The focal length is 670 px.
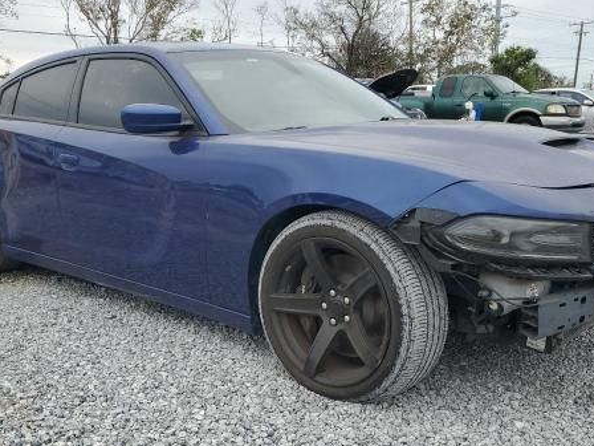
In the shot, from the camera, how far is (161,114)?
115 inches

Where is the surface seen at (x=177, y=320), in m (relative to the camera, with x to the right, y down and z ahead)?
(-0.64, 0.52, 3.55)

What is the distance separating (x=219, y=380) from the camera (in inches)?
111

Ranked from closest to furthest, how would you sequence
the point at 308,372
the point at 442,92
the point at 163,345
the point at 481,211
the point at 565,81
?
1. the point at 481,211
2. the point at 308,372
3. the point at 163,345
4. the point at 442,92
5. the point at 565,81

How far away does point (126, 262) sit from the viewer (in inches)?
132

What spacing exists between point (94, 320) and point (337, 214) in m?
1.71

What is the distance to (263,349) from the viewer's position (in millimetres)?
3173

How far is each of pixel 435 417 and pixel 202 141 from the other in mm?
1536

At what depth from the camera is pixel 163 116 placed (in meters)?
2.93

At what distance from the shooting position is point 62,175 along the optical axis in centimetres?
360

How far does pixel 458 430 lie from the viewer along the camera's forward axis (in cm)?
242

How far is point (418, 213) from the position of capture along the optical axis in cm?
231

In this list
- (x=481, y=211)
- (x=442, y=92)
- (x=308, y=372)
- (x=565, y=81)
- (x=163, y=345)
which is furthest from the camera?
(x=565, y=81)

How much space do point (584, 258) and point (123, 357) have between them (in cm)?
199

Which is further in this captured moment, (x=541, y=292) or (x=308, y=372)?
(x=308, y=372)

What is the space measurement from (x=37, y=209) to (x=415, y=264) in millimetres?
2390

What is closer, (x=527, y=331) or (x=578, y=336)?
(x=527, y=331)

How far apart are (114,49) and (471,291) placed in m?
2.38

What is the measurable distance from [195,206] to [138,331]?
2.76 feet

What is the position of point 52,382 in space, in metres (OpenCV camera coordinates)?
(-1.04, 0.68, 2.80)

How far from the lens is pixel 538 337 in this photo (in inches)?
90.8

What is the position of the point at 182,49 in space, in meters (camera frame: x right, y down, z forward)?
(-0.59, -0.89, 3.49)
